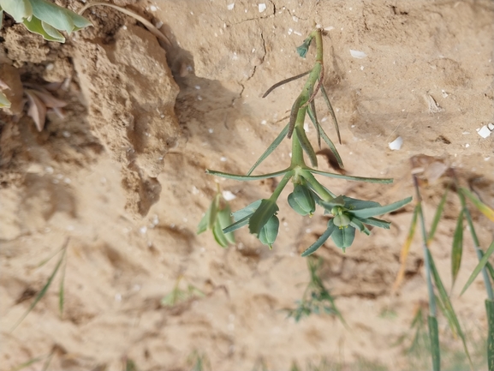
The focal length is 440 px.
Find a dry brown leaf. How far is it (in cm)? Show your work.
Location: (47, 98)
Opposite edges: (32, 86), (64, 106)
Size in the image = sqrt((64 - 32)^2 + (106 - 86)^2) = 38 px
Real size ≈ 1.1 cm
Distance = focal length * real size / size in the image = 440 * 1.1 / 38 = 12.7 cm
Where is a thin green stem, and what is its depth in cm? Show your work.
Location: (425, 254)
Opposite edges: (413, 176), (434, 315)
Size in the image = sqrt((434 - 413)^2 + (315 - 176)^2) = 141 px
Real size ≈ 4.3 cm
Distance = focal length * real size / size in the image = 440 * 4.3 / 141 = 13.4 cm
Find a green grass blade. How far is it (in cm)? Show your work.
Location: (449, 308)
Opposite edges: (427, 248), (473, 368)
Size in the image = sqrt((473 - 427)^2 + (368 - 248)^2) = 129 px
Real size ≈ 4.0 cm
Distance = focal length * real size / size in the image = 440 * 4.0 / 129 = 13.6 cm
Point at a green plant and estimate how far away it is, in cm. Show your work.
Location: (304, 175)
Opposite edges: (299, 46), (314, 250)
Size in the image = sqrt((314 - 299)^2 + (250 - 46)^2) = 205 px
Real size ≈ 4.5 cm
Distance = focal length * real size / size in the image = 440 * 4.5 / 205 = 9.7 cm
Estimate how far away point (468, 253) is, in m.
0.17
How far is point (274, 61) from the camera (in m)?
0.12
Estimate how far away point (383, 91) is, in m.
0.12
